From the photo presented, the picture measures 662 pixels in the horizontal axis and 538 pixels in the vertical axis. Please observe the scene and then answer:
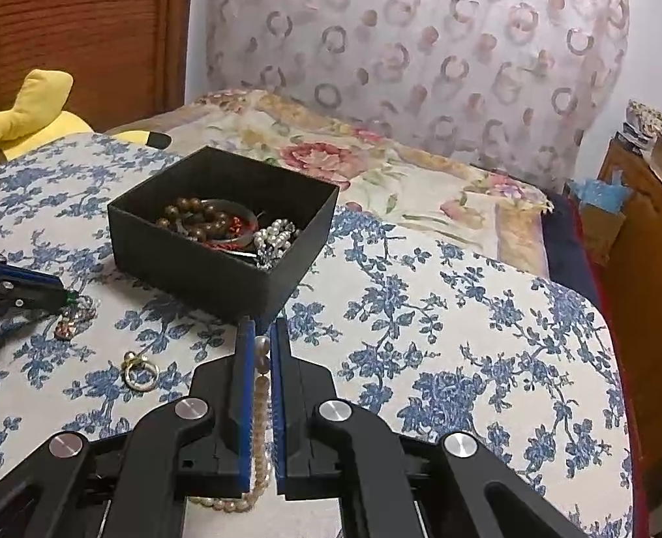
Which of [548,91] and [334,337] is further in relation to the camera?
[548,91]

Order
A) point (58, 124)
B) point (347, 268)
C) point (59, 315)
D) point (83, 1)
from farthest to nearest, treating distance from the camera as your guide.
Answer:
1. point (83, 1)
2. point (58, 124)
3. point (347, 268)
4. point (59, 315)

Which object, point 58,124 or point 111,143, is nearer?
point 111,143

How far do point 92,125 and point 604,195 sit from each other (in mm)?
2066

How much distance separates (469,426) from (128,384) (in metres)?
0.207

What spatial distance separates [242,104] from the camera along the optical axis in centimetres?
133.7

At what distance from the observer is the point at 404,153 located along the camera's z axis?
135.0cm

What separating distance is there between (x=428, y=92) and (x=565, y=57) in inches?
31.20

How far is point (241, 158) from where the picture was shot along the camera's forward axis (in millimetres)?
330

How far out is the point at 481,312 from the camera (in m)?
0.319

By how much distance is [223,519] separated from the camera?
0.162 metres

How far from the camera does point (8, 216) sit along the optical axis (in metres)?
0.287

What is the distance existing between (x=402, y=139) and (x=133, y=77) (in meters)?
1.446

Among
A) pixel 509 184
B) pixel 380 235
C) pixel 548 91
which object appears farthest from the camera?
pixel 548 91

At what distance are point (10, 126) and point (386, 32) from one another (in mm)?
1836

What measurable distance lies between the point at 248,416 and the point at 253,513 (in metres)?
0.126

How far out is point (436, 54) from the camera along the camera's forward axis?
1.801 metres

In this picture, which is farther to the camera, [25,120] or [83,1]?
[83,1]

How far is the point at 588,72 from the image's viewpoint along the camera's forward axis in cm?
155.8

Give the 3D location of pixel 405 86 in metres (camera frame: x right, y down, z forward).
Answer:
(0.420, -0.939, 1.939)

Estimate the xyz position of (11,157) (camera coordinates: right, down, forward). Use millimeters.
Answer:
(-566, -192, 531)

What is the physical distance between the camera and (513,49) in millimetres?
1657

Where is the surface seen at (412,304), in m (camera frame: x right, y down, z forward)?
(0.064, 0.028, 0.311)
